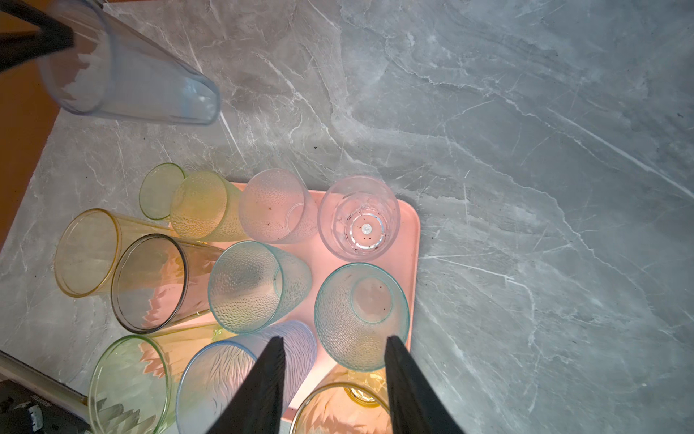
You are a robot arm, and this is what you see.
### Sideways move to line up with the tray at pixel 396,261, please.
right 7.1 centimeters

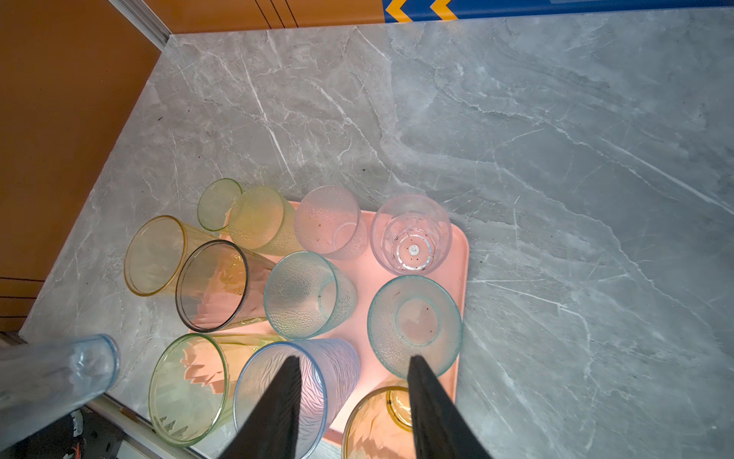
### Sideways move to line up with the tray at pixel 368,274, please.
right 1.0 centimeters

